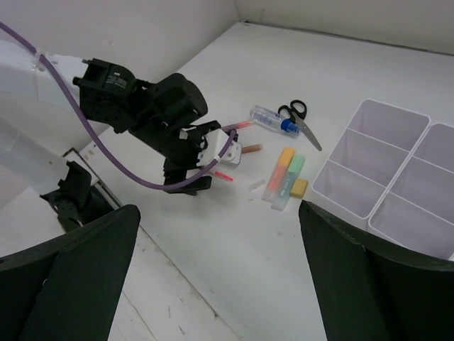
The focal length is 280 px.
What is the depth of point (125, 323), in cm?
46.5
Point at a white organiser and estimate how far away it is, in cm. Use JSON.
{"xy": [388, 170], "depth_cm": 41.4}
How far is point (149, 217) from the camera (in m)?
0.588
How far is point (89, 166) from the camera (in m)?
0.761
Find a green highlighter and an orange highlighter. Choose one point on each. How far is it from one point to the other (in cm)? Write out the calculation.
Green highlighter: pixel (296, 163), depth ≈ 53.1 cm
Orange highlighter: pixel (273, 186), depth ≈ 52.3 cm
Gap across the image ≈ 6.2 cm
Depth gap = 53.1 - 52.3 = 0.8 cm
Distance = √(gap across the image² + depth gap²) = √(6.2² + 0.8²) = 6.3 cm
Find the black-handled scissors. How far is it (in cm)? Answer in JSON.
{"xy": [296, 110], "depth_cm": 63.1}
